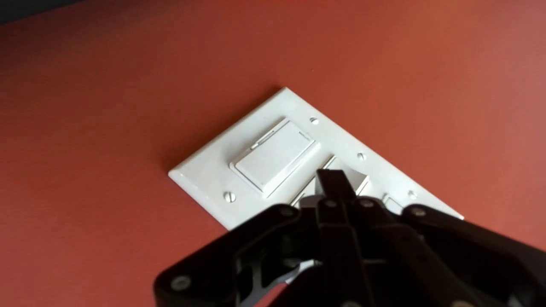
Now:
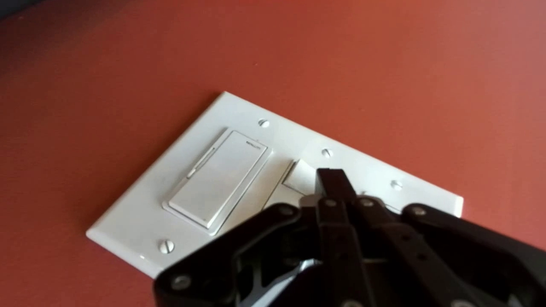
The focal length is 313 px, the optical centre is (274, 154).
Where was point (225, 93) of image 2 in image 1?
[286, 88]
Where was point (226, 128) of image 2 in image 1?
[284, 117]
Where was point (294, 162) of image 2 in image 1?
[334, 157]
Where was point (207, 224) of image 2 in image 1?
[262, 188]
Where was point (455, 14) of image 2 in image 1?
[488, 65]
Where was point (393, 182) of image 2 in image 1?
[410, 192]
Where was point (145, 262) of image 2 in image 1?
[212, 205]
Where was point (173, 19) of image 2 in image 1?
[250, 15]
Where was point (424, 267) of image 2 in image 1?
on the gripper
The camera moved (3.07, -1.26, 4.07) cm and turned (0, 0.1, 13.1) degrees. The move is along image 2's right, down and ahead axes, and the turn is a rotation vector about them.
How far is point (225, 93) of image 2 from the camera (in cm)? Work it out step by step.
In image 1: (286, 88)
Lens distortion: small
With the camera's turn undone = (286, 88) rotated by (0, -0.1, -13.1) degrees = (270, 87)
Shift in x = 270 − 225 = 45 px
Pixels from centre = 270 − 274 = -4 px
Depth = (focal length × move right − pixels from centre × move ahead) / shift = (313 × 3.07 − (-4) × 4.07) / 45 = (960.91 − (-16.28)) / 45 = 977.19 / 45 = 21.7 cm
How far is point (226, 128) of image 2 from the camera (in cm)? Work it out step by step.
In image 1: (284, 117)
Lens distortion: small
With the camera's turn undone = (284, 117) rotated by (0, -0.1, -13.1) degrees = (275, 116)
Shift in x = 275 − 226 = 49 px
Pixels from centre = 275 − 274 = 1 px
Depth = (focal length × move right − pixels from centre × move ahead) / shift = (313 × 3.07 − 1 × 4.07) / 49 = (960.91 − 4.07) / 49 = 956.84 / 49 = 19.5 cm
